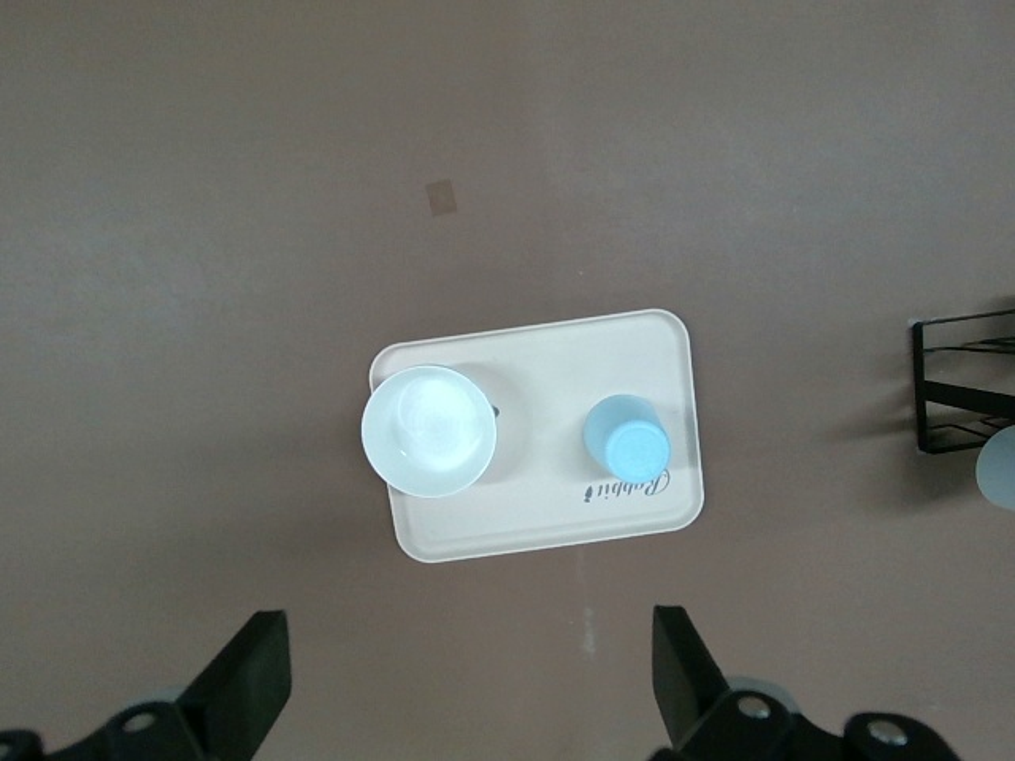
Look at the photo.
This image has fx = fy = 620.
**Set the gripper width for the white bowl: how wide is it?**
12.1 centimeters

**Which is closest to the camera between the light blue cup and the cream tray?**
the light blue cup

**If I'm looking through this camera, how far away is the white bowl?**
58.6 centimeters

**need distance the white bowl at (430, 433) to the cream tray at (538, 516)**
13.6 centimeters

